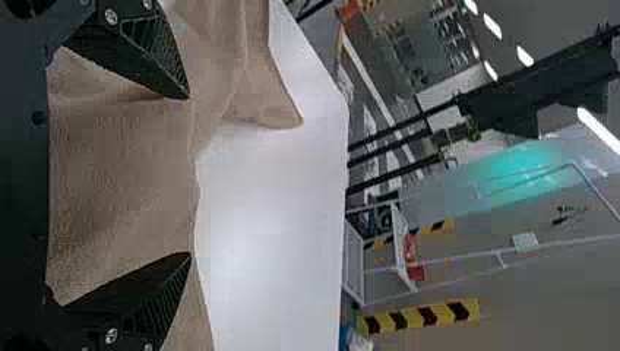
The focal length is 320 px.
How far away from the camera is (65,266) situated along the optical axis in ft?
0.690

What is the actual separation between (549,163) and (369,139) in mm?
1304

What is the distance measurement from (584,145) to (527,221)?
778 mm

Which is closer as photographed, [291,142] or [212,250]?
[212,250]

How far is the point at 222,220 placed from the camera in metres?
0.373

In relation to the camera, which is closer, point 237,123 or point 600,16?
point 237,123

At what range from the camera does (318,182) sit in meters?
0.610

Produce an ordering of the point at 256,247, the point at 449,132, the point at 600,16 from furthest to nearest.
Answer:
the point at 449,132 → the point at 600,16 → the point at 256,247

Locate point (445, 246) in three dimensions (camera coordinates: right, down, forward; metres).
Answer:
(0.916, 0.508, 2.220)

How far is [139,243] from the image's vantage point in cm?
26.3

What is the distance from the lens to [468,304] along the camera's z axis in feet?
6.115

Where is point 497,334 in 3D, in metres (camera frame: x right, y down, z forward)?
(1.146, 1.002, 1.968)

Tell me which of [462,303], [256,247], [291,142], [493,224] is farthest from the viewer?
[493,224]

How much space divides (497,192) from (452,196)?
31.6 centimetres

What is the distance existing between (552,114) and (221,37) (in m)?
7.083

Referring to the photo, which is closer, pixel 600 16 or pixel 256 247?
pixel 256 247

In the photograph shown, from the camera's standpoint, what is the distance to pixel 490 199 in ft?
7.338

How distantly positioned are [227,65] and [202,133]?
126 millimetres

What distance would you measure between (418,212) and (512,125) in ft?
3.009

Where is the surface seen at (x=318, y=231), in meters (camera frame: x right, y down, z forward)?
(0.006, 0.098, 0.541)

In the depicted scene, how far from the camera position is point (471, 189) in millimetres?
2365

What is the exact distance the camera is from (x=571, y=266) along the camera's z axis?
1689mm

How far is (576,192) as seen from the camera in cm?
193.8
